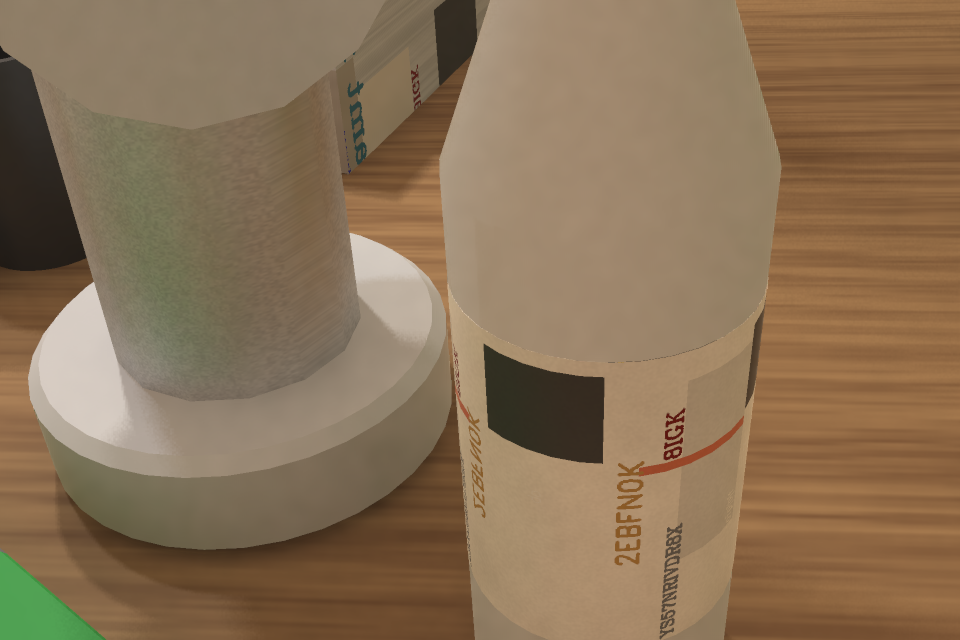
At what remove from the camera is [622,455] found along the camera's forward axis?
202 millimetres

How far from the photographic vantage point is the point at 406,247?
1.444ft

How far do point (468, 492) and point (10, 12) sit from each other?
0.432 feet

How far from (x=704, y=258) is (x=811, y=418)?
0.604 feet

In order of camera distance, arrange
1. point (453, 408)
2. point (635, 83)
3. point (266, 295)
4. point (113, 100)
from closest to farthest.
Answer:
point (635, 83), point (113, 100), point (266, 295), point (453, 408)

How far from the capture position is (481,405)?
0.692ft

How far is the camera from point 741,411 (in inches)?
8.34

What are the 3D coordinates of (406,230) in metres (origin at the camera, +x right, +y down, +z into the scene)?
(-0.029, -0.036, 0.451)

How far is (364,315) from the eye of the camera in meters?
0.343

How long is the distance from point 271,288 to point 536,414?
0.120m

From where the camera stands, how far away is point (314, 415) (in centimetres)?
30.6

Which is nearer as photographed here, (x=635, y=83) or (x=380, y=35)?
(x=635, y=83)

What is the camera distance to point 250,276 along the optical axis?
0.963ft

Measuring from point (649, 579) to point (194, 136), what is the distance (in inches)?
5.71

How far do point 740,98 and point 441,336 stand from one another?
17.2 cm

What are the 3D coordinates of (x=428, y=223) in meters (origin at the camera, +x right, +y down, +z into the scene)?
(-0.021, -0.039, 0.454)

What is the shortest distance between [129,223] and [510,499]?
12.8 cm

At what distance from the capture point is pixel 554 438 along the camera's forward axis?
202mm

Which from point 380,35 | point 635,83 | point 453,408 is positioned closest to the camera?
point 635,83

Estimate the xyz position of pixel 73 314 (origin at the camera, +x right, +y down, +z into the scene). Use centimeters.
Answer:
(-12.6, -0.2, 35.1)

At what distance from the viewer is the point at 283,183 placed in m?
0.286

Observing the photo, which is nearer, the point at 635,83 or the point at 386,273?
the point at 635,83

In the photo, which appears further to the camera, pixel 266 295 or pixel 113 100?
pixel 266 295
